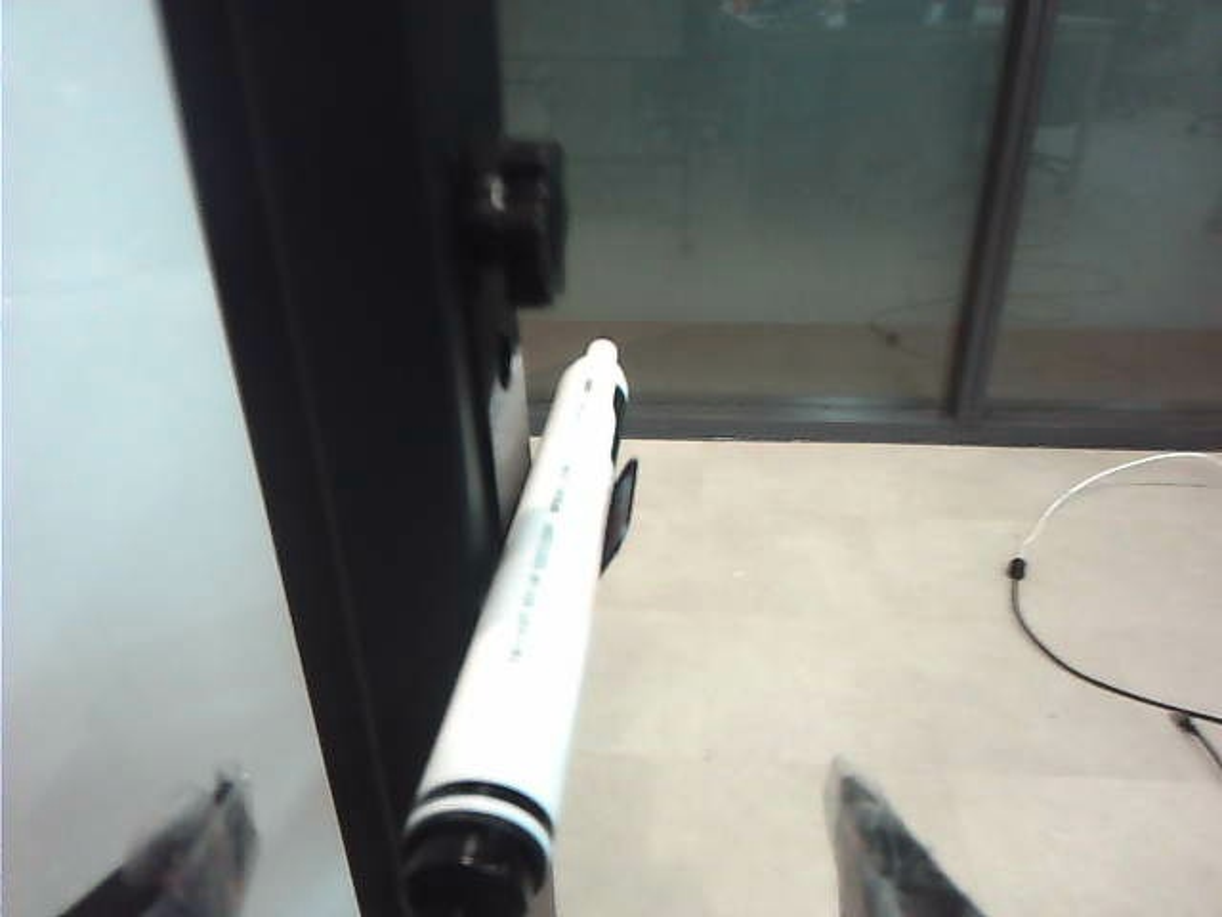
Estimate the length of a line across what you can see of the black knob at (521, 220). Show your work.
Actual span: about 2.1 cm
Edge pixels: (521, 142), (521, 306)
Apparent span = 306 - 142 = 164 px
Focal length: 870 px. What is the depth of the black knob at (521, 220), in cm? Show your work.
Distance = focal length * actual span / apparent span = 870 * 2.1 / 164 = 11.1 cm
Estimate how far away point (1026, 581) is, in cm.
150.6
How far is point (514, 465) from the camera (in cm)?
14.2
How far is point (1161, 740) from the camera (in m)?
1.195
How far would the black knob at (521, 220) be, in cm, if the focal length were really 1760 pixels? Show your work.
Distance = focal length * actual span / apparent span = 1760 * 2.1 / 164 = 22.5 cm
